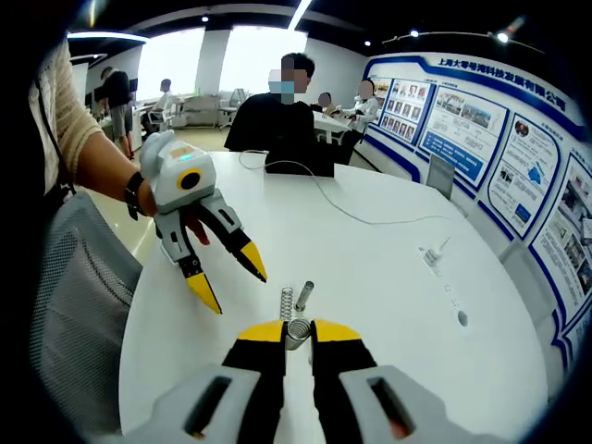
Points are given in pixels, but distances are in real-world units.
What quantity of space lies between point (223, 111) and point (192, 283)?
4497mm

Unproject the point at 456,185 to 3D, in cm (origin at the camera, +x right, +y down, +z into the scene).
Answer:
(181.5, -50.0, 168.6)

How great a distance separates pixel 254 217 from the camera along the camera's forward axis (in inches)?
15.42

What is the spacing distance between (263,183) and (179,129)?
448.3 centimetres

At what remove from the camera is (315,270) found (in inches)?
12.51

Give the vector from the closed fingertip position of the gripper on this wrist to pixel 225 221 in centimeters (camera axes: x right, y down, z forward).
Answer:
(-9.2, -7.0, 9.4)

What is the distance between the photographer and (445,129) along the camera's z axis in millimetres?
1717

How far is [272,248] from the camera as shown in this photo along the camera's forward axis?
0.34 metres

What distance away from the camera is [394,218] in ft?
1.68

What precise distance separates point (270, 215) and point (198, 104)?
14.402 ft

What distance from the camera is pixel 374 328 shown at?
0.25 metres

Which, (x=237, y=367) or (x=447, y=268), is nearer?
(x=237, y=367)

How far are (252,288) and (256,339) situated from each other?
0.654 feet

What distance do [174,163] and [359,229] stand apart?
387 mm

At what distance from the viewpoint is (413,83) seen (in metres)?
2.07

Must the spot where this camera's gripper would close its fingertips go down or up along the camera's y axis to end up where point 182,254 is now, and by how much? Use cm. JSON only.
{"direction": "up", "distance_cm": 3.4}

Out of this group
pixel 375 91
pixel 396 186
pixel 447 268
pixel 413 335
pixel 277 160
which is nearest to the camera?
pixel 413 335

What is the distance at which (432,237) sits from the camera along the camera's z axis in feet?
1.61

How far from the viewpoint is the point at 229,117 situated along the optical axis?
3.65 m

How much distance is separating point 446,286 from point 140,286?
1.947ft

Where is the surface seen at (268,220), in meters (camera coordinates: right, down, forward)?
(-0.063, -0.016, 0.393)

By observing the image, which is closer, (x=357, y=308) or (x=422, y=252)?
(x=357, y=308)

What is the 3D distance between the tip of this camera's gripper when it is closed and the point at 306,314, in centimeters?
13.9

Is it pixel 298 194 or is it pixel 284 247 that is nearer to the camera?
pixel 284 247

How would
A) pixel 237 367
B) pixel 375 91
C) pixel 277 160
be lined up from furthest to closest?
pixel 375 91
pixel 277 160
pixel 237 367

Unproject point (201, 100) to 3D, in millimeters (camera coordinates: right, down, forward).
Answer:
(-2123, -2760, 3135)

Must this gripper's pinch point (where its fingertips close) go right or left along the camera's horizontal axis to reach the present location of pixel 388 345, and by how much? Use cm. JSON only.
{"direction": "right", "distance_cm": 12.7}
